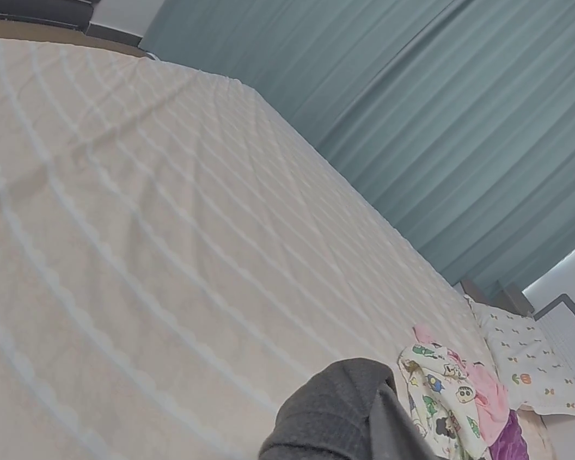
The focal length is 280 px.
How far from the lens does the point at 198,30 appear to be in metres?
1.815

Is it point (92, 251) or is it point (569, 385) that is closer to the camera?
point (92, 251)

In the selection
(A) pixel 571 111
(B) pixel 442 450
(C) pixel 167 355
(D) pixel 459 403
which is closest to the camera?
(C) pixel 167 355

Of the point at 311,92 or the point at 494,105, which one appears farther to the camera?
the point at 311,92

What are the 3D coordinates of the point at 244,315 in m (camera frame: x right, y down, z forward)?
(-0.063, 0.120, 0.399)

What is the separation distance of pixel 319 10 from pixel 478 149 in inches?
49.80

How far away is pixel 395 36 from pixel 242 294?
1646 mm

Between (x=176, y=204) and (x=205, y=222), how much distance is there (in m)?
0.056

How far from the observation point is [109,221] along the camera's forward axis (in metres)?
0.359

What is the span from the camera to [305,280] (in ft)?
1.805

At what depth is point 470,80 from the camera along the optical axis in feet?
4.103

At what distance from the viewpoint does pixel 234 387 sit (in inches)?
12.11

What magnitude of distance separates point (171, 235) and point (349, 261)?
0.466 m

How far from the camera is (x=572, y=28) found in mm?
880

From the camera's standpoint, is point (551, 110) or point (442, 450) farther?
point (551, 110)

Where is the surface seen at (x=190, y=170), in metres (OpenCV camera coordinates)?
(-0.194, -0.116, 0.558)

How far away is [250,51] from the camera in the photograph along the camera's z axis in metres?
1.712

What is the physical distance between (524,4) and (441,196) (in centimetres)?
129.0

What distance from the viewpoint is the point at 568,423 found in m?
0.588

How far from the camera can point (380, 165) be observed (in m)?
1.594

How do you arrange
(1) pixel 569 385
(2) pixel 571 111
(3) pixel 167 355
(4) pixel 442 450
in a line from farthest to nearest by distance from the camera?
(2) pixel 571 111
(1) pixel 569 385
(4) pixel 442 450
(3) pixel 167 355

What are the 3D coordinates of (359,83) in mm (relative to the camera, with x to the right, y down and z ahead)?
(387, -858, 1505)

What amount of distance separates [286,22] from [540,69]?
155.1 centimetres
